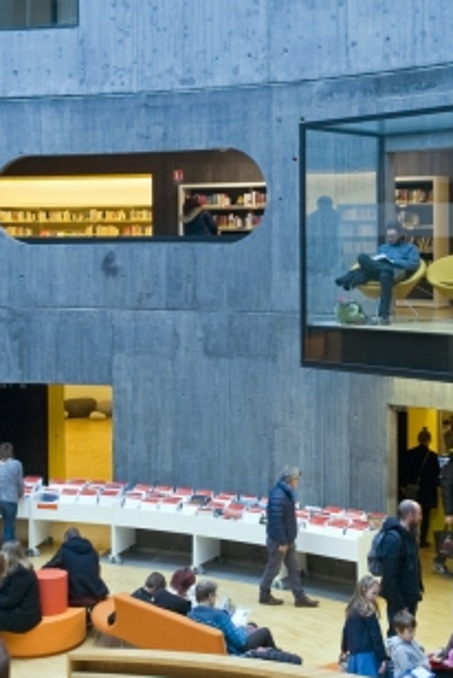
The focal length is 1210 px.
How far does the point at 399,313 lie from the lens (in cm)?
1116

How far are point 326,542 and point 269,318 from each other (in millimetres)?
2849

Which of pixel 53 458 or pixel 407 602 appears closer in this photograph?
pixel 407 602

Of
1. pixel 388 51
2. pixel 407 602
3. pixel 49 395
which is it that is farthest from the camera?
pixel 49 395

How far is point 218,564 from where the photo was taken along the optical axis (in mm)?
14022

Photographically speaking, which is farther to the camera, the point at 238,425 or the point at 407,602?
the point at 238,425

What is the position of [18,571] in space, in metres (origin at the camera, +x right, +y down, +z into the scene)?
(-1.77, 1.98, 10.39)

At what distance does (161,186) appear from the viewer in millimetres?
19297

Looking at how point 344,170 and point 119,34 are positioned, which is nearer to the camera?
point 344,170

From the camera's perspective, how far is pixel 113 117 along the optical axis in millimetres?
14704

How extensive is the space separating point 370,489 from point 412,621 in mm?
4629

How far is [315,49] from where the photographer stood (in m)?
13.4

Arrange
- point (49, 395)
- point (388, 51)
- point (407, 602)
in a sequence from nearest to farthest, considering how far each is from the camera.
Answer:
point (407, 602), point (388, 51), point (49, 395)

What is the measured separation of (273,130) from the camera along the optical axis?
45.4 ft

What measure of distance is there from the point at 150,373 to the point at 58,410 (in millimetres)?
3006

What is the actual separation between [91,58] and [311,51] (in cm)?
289

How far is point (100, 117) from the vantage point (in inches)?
581

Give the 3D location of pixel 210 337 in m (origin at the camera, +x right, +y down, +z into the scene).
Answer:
(-0.20, -0.02, 14.44)

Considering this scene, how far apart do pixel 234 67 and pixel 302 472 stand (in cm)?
473

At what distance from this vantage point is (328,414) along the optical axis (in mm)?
13714

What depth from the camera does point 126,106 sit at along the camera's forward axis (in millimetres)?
14634

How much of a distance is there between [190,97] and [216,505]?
4761 millimetres

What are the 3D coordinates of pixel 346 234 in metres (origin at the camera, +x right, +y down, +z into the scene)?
(1.13, -0.99, 11.51)
